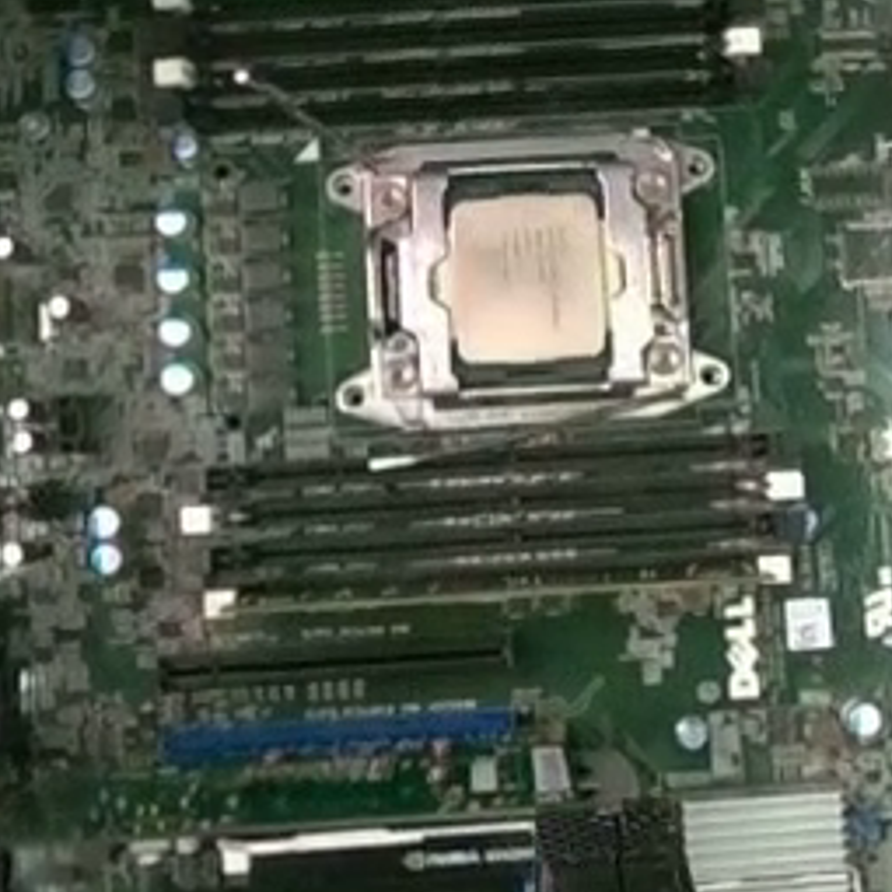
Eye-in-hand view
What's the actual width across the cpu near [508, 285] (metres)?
About 0.04 m.
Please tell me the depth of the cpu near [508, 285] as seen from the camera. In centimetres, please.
About 36 cm.
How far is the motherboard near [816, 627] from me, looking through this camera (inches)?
About 14 in.
